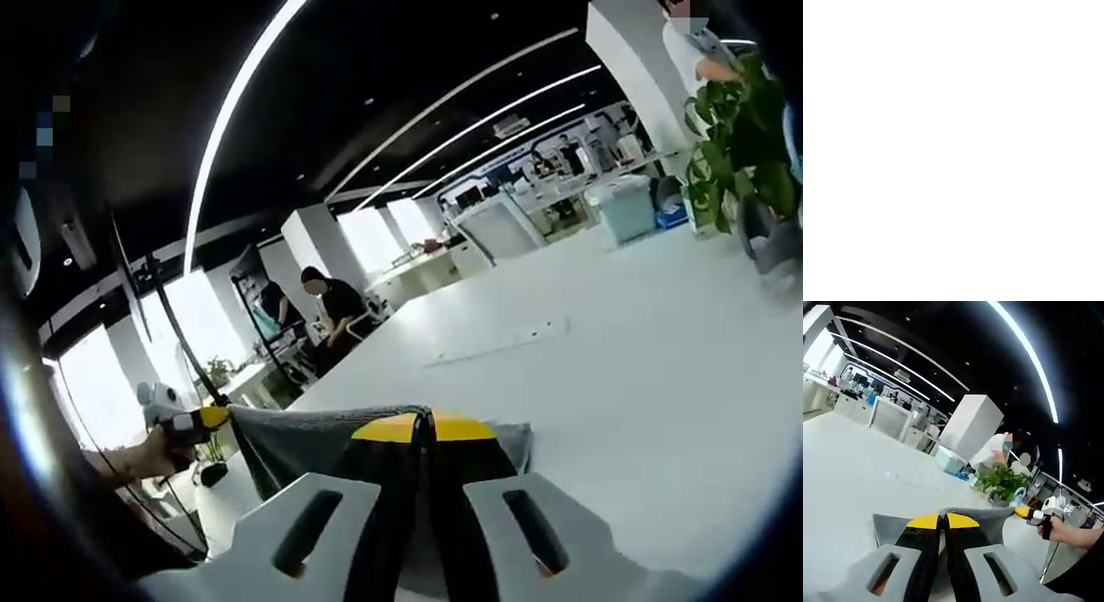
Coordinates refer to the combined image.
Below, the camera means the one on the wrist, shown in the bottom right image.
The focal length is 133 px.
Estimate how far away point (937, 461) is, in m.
1.05
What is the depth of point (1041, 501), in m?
4.89
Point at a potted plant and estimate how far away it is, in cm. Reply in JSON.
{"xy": [1003, 483], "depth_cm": 82.6}
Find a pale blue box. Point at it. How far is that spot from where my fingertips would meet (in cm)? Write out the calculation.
Where the fingertips would meet: at (945, 504), depth ≈ 12.4 cm
Pale blue box: at (952, 463), depth ≈ 95.4 cm
Ahead = object depth - fingertip depth = 95.4 - 12.4 = 83.0 cm
Right of the fingertips ≈ 3.4 cm
Down from the fingertips ≈ 2.1 cm
Straight-line distance = sqrt(ahead^2 + right^2 + down^2) = sqrt(83.0^2 + 3.4^2 + 2.1^2) = 83.1 cm
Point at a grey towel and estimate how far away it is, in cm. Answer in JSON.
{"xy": [888, 528], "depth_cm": 23.1}
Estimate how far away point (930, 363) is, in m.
3.42
